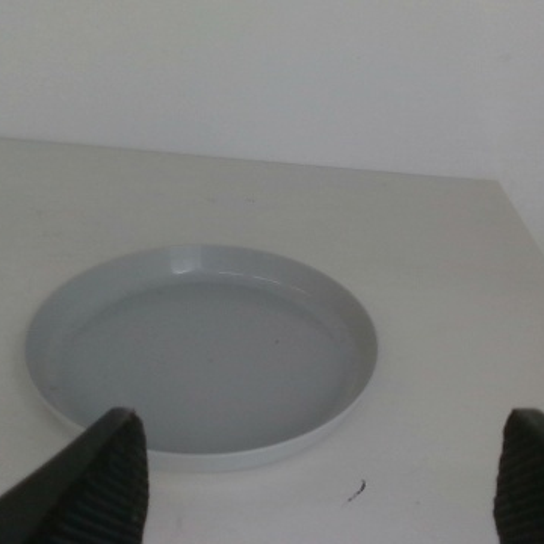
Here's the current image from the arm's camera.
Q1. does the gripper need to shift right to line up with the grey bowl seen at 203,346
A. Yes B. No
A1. B

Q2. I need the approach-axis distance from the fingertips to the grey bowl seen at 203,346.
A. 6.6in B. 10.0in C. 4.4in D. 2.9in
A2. B

